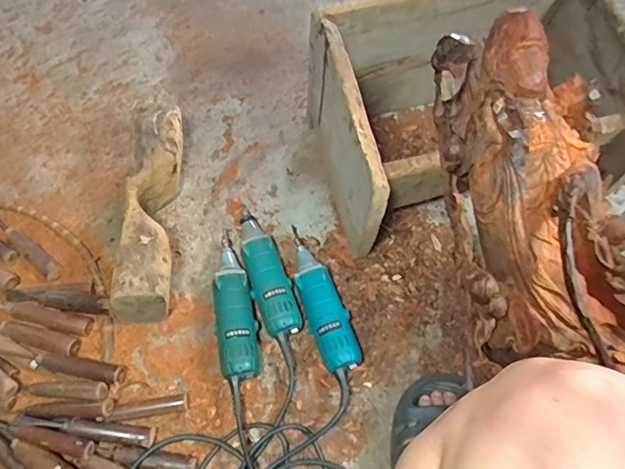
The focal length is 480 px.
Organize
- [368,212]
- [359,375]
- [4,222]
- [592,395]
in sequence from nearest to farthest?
[592,395], [368,212], [359,375], [4,222]

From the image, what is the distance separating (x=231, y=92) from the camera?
93.1cm

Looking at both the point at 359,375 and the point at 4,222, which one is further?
the point at 4,222

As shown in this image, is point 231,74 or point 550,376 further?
point 231,74

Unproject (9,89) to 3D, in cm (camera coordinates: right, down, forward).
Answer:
(-58.4, -27.9, 91.2)

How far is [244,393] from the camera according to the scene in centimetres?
65.7

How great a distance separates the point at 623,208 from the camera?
0.817 meters

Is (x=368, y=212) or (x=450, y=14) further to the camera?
(x=450, y=14)

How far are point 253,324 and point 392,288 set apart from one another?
0.716 ft

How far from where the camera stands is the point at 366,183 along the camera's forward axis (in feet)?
1.922

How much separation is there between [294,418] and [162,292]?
24.1cm

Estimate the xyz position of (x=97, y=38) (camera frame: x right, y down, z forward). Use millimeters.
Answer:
(-440, -400, 977)

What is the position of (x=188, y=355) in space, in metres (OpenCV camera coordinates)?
(-0.175, 0.171, 0.672)

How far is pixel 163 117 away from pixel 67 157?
0.220 meters

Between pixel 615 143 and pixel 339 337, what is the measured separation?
485 millimetres

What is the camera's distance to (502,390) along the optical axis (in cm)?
24.8

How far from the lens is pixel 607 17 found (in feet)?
2.244

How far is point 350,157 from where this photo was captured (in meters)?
0.639

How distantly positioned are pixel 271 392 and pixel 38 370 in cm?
32.1

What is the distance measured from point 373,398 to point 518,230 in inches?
12.02

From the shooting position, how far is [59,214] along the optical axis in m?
0.783

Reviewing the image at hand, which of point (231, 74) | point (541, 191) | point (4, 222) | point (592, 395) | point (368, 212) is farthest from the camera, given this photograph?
point (231, 74)

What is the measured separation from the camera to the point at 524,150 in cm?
50.3
